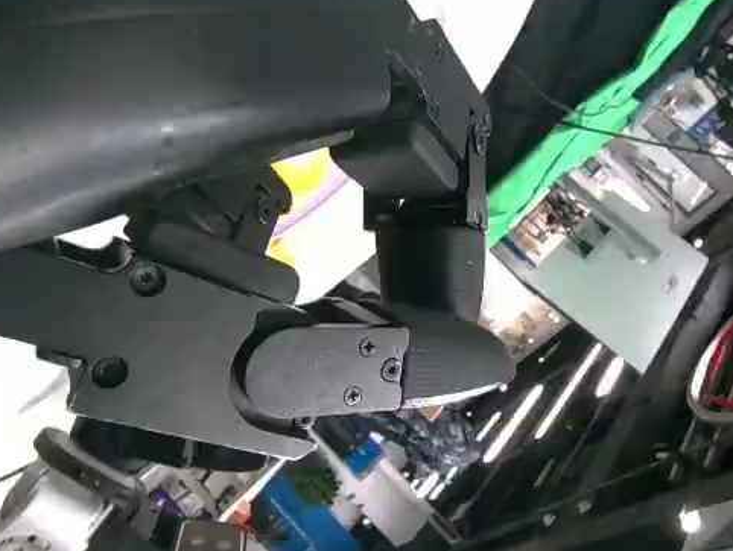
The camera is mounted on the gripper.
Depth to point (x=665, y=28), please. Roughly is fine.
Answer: The distance between the camera and point (x=665, y=28) comes out to 0.7 m.
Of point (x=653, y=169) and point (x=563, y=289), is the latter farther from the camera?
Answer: no
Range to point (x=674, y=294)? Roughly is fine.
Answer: Point (x=674, y=294) is at a depth of 1.5 m.
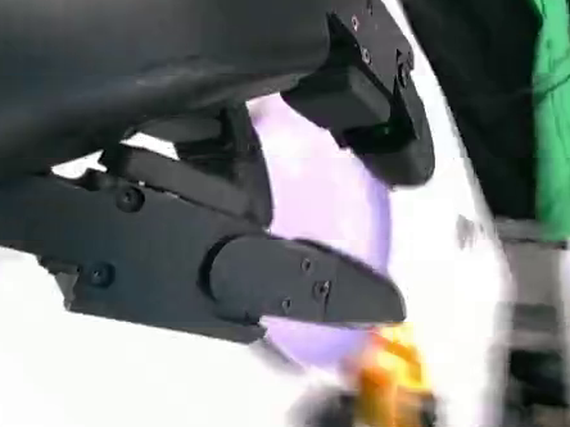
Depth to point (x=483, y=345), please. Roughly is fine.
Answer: The distance between the camera and point (x=483, y=345) comes out to 0.7 m.
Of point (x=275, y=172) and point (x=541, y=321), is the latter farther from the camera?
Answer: yes
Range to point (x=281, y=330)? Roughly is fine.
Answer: Point (x=281, y=330) is at a depth of 0.3 m.
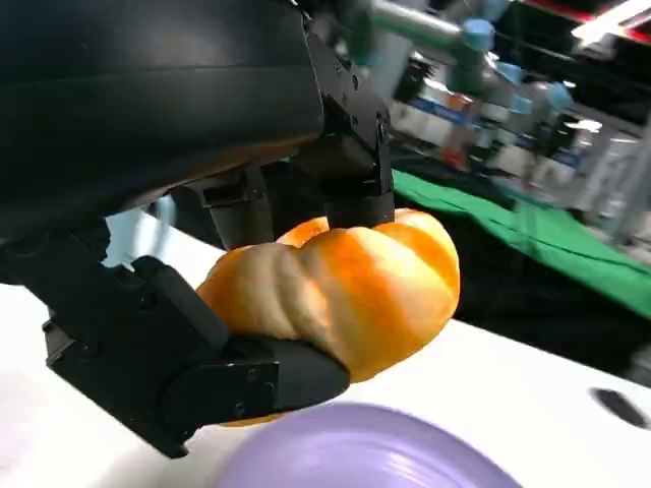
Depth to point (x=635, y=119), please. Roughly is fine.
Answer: The distance between the camera and point (x=635, y=119) comes out to 4.7 m.
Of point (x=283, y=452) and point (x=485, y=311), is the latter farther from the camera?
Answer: yes
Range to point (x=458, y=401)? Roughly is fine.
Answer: Point (x=458, y=401) is at a depth of 0.3 m.
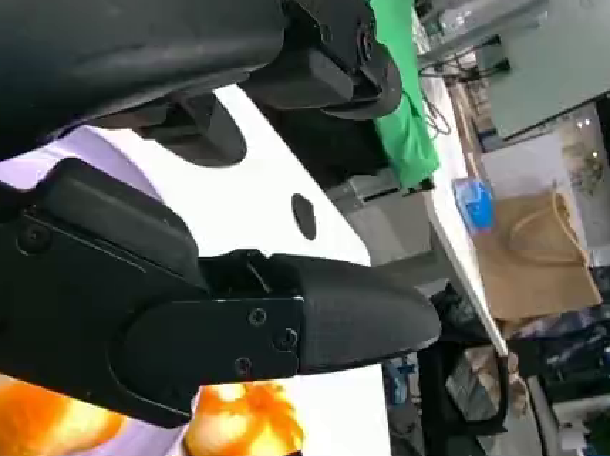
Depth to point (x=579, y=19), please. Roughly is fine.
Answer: The distance between the camera and point (x=579, y=19) comes out to 1.3 m.
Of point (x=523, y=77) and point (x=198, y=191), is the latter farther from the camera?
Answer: no
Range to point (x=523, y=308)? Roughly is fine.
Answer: Point (x=523, y=308) is at a depth of 1.3 m.
